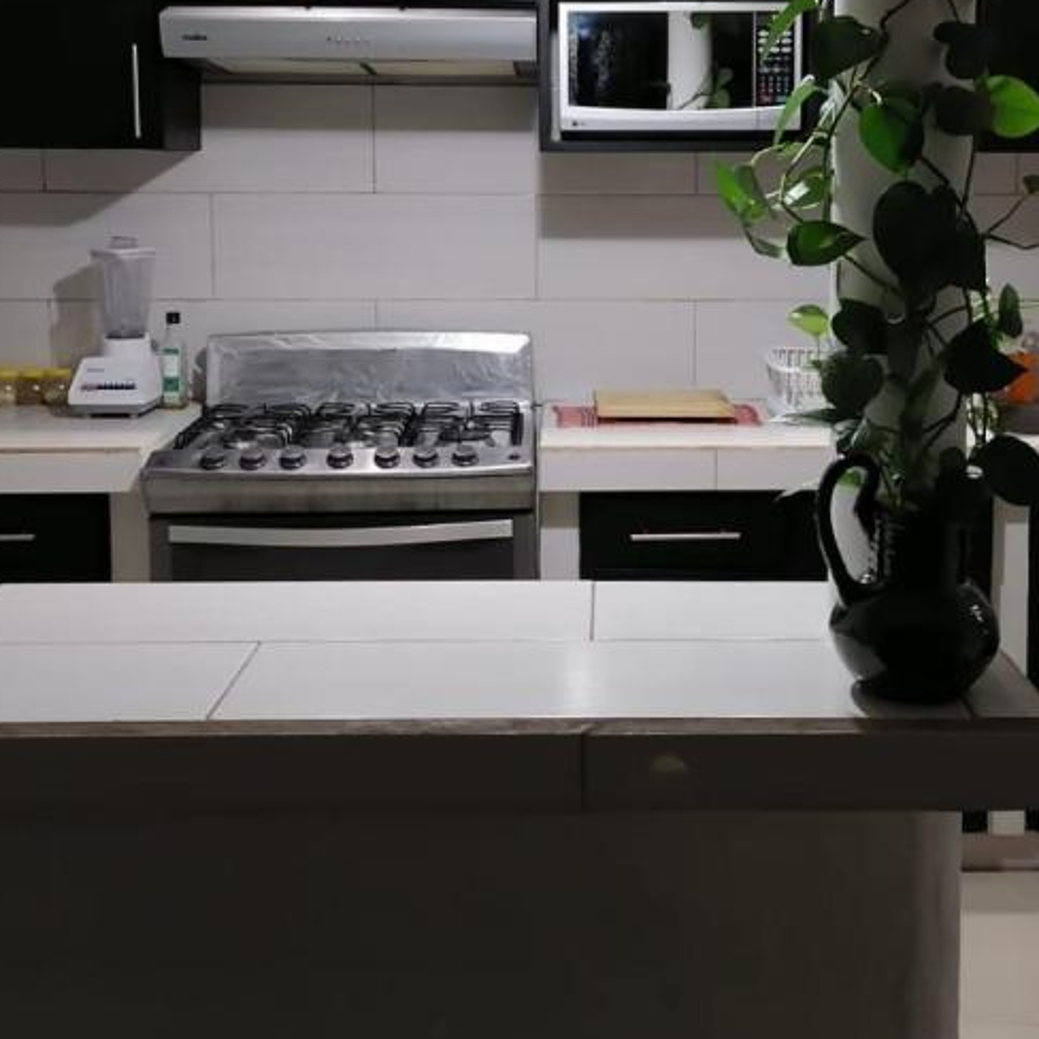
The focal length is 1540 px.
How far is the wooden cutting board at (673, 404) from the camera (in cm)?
345.1
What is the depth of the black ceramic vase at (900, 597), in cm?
153.8
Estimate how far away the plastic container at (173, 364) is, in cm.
353.7
